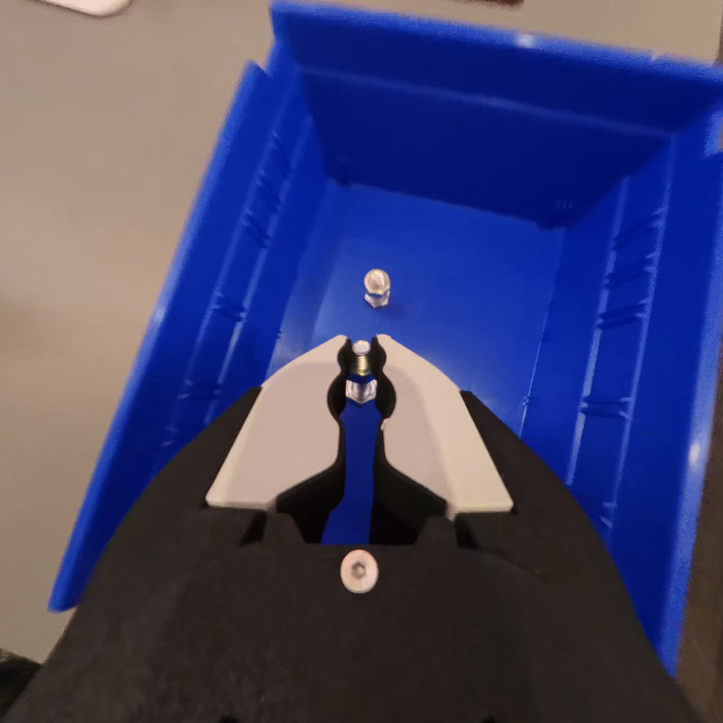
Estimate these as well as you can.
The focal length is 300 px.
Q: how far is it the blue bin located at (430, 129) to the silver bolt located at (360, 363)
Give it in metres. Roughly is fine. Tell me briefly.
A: ~0.15 m
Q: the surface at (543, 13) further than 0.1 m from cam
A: yes
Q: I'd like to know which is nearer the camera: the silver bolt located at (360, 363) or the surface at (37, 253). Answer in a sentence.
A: The closer one is the silver bolt located at (360, 363).
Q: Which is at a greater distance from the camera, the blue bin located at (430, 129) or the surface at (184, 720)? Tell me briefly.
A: The blue bin located at (430, 129), by depth.
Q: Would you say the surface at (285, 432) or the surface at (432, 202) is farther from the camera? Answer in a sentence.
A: The surface at (432, 202) is farther.
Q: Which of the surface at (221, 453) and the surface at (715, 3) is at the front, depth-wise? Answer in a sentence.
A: Pretty sure it's the surface at (221, 453).
